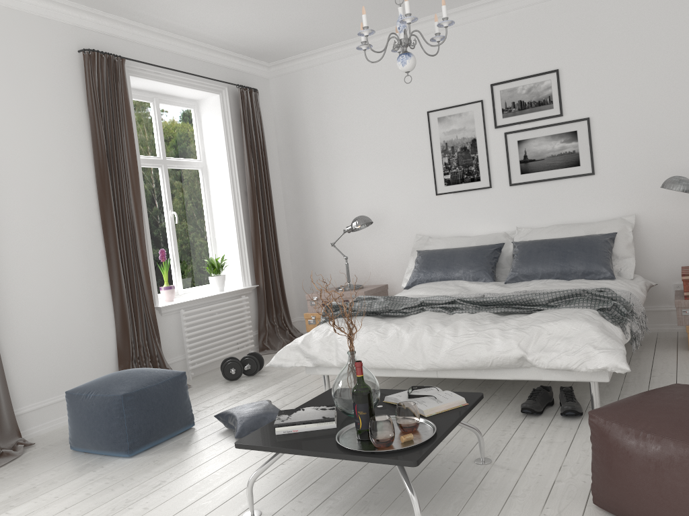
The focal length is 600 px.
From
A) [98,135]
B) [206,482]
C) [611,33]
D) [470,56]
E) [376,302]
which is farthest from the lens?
[470,56]

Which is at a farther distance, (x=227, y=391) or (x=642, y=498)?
(x=227, y=391)

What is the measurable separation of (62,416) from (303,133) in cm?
369

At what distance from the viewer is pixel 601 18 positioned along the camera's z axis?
4.94 m

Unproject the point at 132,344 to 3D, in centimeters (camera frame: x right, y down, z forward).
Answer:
(-165, 67, 464)

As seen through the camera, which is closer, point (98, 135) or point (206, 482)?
point (206, 482)

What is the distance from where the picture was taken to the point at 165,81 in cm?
529

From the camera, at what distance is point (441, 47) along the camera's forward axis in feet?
18.4

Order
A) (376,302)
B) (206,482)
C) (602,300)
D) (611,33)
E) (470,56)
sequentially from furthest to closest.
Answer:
(470,56), (611,33), (376,302), (602,300), (206,482)

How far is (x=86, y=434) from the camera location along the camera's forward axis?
3.39 meters

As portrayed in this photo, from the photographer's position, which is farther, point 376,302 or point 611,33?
point 611,33

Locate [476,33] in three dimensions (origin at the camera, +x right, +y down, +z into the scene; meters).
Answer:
(1.21, -2.05, 5.45)

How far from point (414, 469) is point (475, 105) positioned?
3759mm

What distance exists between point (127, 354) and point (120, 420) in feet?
4.41

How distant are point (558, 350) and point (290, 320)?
12.4 feet

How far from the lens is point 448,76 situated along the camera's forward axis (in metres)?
5.61

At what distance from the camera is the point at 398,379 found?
14.3 ft

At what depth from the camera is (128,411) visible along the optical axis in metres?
3.33

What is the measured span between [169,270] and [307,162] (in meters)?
1.90

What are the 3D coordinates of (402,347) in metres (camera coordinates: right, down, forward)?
(0.34, 0.53, 3.53)

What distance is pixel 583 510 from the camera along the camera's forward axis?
2.20 meters

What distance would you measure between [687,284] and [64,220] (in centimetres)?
445

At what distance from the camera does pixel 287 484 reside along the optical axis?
9.00ft
